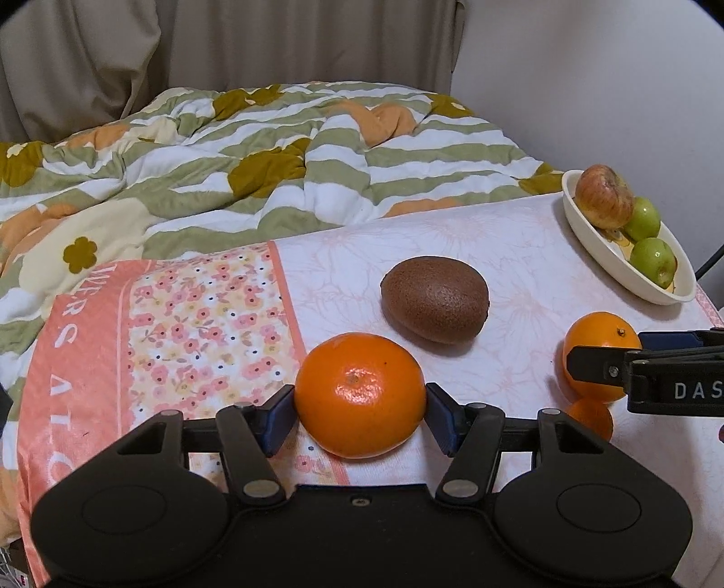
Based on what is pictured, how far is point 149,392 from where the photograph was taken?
157 millimetres

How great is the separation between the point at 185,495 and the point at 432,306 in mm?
144

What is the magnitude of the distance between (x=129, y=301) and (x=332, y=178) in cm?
40.6

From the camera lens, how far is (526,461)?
155 millimetres

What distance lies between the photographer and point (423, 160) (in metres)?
0.700

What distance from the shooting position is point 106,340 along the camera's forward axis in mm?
168

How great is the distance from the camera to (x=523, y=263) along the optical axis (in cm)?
24.9

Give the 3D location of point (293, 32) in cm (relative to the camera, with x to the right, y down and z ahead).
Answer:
(-24.2, -100.9, 87.3)

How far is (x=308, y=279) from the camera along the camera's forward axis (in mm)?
215

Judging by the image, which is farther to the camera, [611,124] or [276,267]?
[611,124]

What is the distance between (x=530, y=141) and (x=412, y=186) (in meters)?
0.622

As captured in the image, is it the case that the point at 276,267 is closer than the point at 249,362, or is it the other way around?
the point at 249,362

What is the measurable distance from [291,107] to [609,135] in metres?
0.884

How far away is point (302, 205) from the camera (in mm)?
480

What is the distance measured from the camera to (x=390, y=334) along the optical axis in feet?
0.647

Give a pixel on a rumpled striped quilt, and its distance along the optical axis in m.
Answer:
(272, 149), 0.648 m

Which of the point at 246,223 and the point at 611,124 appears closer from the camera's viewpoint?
the point at 246,223

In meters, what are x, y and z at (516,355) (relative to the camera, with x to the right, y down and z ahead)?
(0.098, 0.025, 0.197)
